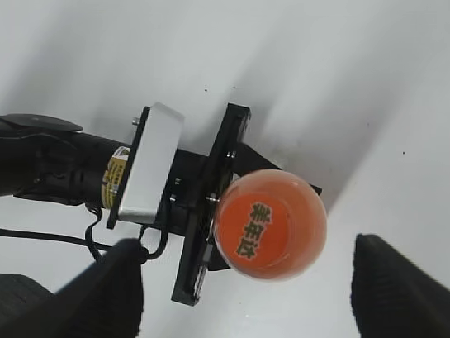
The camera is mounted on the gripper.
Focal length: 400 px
Tell me how far into the scene the cap @ <263, 225> sits, measured from the camera. Roughly is fine. Answer: around 0.15 m
